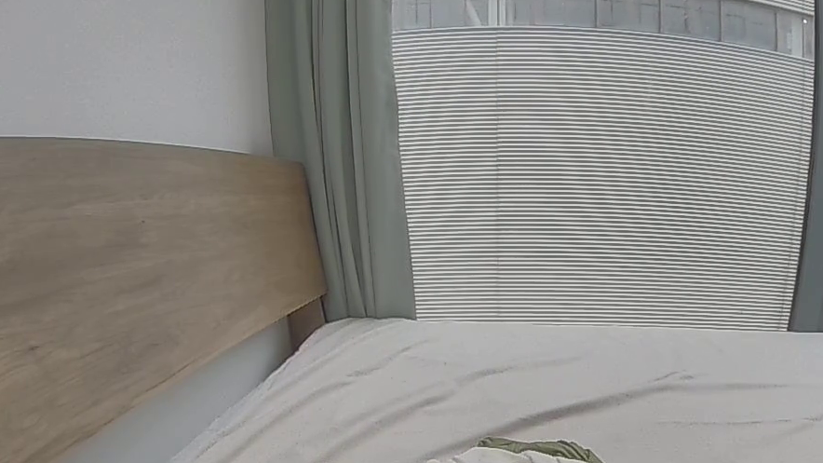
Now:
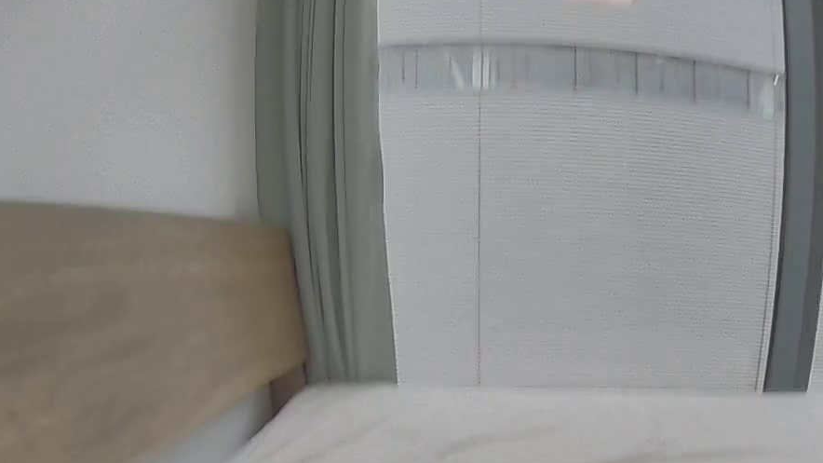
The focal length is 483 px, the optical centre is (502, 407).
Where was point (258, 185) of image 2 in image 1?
[271, 121]
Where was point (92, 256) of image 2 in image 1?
[107, 189]
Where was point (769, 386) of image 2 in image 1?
[793, 324]
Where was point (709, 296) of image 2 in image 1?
[734, 232]
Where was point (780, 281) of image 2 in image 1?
[807, 220]
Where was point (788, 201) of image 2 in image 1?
[816, 138]
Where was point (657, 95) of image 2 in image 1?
[682, 25]
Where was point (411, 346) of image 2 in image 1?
[431, 280]
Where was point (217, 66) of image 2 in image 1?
[227, 1]
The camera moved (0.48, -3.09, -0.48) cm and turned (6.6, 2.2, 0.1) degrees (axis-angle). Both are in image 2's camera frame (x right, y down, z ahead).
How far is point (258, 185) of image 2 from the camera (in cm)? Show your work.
In image 1: (271, 121)
Lens distortion: too large to triangulate
Depth ≈ 122.1 cm
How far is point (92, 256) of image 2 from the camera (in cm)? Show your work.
In image 1: (107, 189)
Lens distortion: too large to triangulate
Depth ≈ 54.9 cm
